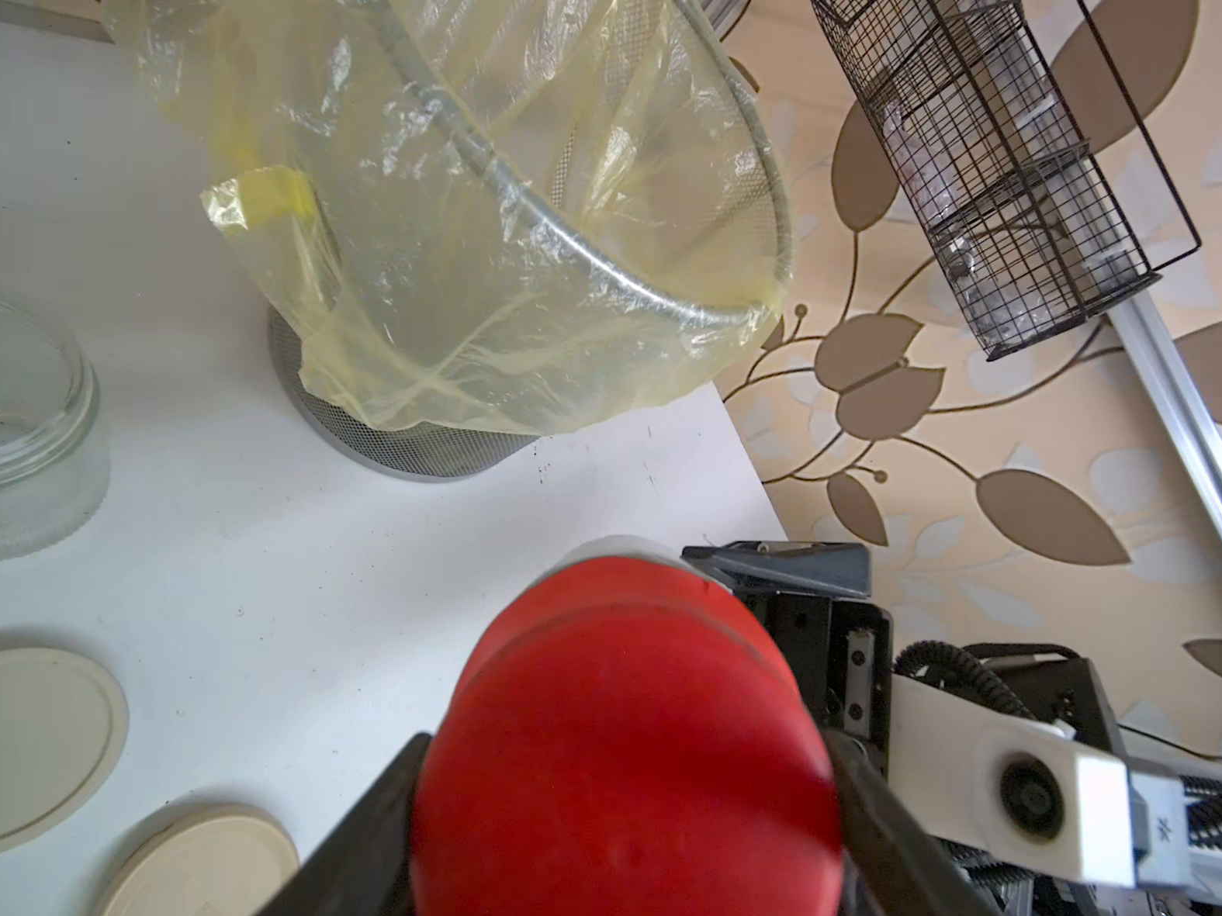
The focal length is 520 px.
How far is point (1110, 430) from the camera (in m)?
0.529
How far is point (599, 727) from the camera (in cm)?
7.3
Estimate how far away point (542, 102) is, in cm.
34.9
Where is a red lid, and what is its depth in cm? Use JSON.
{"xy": [626, 789], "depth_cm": 7.1}
